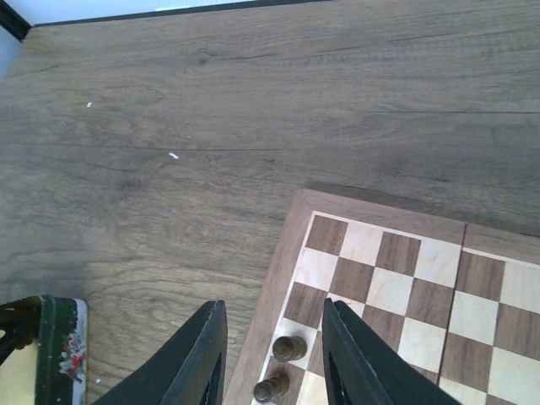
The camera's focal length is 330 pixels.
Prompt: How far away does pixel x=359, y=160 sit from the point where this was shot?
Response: approximately 13.0 inches

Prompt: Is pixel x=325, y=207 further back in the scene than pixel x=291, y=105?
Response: no

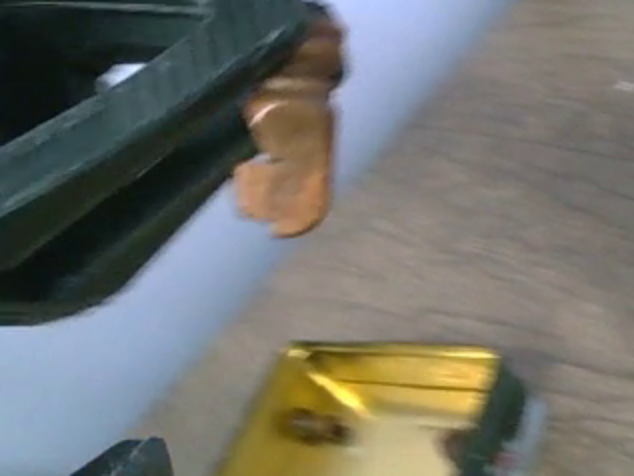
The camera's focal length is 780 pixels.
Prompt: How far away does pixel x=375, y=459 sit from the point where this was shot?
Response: approximately 18.6 inches

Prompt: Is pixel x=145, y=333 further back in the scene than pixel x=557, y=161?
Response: yes

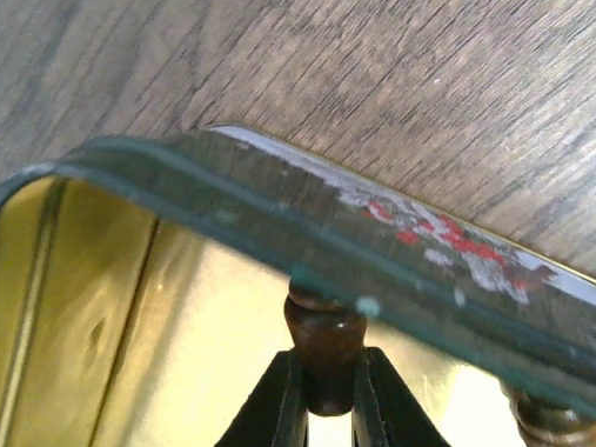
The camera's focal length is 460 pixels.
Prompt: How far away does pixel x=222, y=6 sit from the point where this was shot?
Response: approximately 3.8 inches

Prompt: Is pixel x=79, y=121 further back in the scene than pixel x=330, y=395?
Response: yes

